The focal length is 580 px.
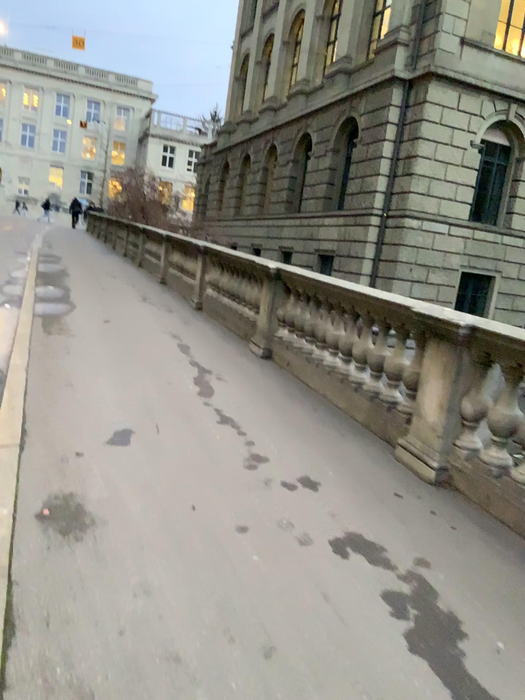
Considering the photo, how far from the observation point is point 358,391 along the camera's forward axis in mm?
4820

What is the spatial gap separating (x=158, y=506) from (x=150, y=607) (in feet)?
2.64

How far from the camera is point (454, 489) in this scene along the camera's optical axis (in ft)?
11.8

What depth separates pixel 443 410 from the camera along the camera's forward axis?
3713 mm

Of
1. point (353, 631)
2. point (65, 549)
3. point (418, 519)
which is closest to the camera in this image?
point (353, 631)

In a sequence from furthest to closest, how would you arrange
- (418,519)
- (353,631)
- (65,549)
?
(418,519), (65,549), (353,631)

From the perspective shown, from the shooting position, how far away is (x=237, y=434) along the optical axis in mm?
4137

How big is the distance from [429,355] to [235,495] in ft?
5.15

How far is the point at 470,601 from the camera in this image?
8.30ft

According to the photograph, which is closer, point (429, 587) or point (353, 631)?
point (353, 631)

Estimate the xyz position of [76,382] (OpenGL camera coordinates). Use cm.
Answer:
(-149, -33, -472)

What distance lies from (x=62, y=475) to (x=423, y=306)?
97.1 inches

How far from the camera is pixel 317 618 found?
2295 millimetres

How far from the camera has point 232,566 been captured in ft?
8.44

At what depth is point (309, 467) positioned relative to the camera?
12.2 ft

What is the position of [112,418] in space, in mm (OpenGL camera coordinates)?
(-1050, -535, -4102)

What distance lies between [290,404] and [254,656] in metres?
2.99

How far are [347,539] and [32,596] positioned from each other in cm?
148

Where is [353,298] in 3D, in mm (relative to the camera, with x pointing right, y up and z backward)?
(770, 374, -4926)

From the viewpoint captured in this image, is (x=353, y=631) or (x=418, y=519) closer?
(x=353, y=631)

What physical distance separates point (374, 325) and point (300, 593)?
108 inches

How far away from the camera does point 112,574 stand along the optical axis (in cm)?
239

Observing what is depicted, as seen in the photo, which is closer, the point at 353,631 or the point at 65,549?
the point at 353,631
